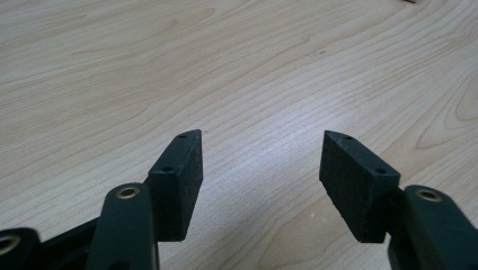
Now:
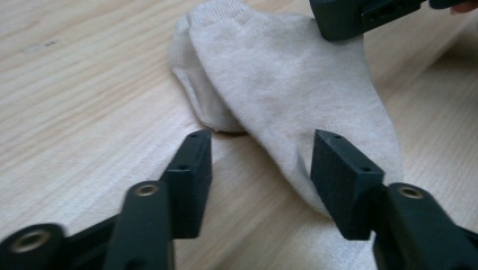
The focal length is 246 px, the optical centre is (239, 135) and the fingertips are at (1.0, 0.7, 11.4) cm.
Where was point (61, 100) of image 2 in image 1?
[343, 85]
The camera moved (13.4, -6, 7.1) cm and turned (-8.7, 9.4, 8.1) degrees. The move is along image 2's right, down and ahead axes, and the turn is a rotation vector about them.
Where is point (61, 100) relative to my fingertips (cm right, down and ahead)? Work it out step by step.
Match in image 1: (343, 85)
Lens distortion: small
Corrected for the turn = (343, 85) rotated by (8.7, -9.4, -8.1) degrees = (291, 37)
Shift in x = 291 - 61 = 230 px
Pixels from centre = 291 - 239 = 52 px
Depth = (focal length * move right - pixels from centre * move ahead) / shift = (246 * 13.4 - 52 * 7.1) / 230 = (3296.4 - 369.2) / 230 = 2927.2 / 230 = 12.7 cm
Right of the camera = (x - centre x) * depth / focal length = (61 - 239) * 12.7 / 246 = -9.2 cm
Down from the camera = (y - centre y) * depth / focal length = (100 - 135) * 12.7 / 246 = -1.8 cm
Offset = (right, down, depth) - fingertips = (-9.2, -1.8, 12.7) - (1.0, 0.7, 11.4) = (-10.2, -2.5, 1.3) cm
Between the fingers? no
